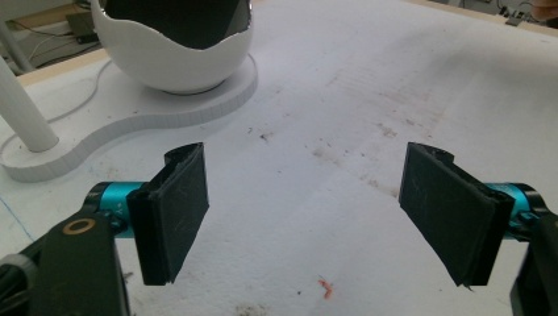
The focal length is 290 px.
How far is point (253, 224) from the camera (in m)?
0.194
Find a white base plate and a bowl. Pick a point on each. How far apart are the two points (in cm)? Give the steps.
White base plate: pixel (128, 108), depth ≈ 25.8 cm
Bowl: pixel (175, 29), depth ≈ 24.1 cm
Gap across the image ≈ 8.1 cm
Depth gap = 25.8 - 24.1 = 1.7 cm
Total distance = √(gap across the image² + depth gap²) = √(8.1² + 1.7²) = 8.3 cm
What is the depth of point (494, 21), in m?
0.493
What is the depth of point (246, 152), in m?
0.243
